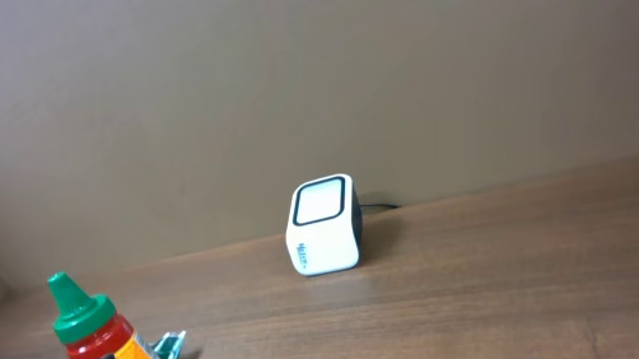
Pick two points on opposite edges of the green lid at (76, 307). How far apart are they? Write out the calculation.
True size ≈ 4.7 cm
Endpoints: (54, 274), (92, 331)
Size in pixels = √((92 - 54)² + (331 - 274)²) = 69 px
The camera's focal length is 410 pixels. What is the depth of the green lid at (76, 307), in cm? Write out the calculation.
Distance from the camera = focal length × true size / size in pixels = 410 × 4.7 / 69 = 27.9 cm
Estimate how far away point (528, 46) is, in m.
0.494
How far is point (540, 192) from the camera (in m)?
0.532
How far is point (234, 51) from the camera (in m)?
0.580
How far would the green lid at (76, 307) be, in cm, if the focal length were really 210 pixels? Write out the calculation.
Distance from the camera = focal length × true size / size in pixels = 210 × 4.7 / 69 = 14.3 cm
